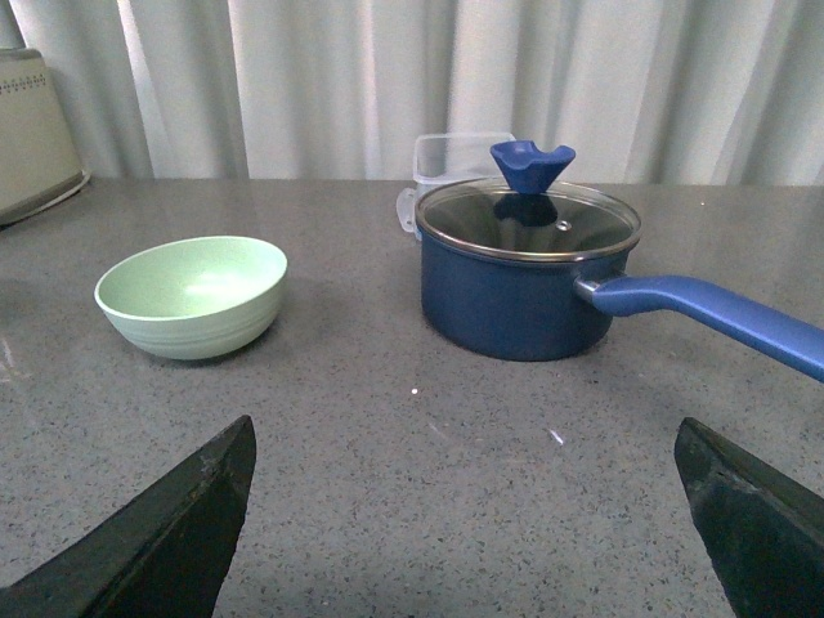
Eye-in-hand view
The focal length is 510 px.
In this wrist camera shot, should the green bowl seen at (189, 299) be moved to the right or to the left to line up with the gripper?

right

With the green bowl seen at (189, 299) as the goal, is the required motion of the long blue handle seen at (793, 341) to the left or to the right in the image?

left

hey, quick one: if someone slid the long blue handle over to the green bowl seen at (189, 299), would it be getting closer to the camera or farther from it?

farther

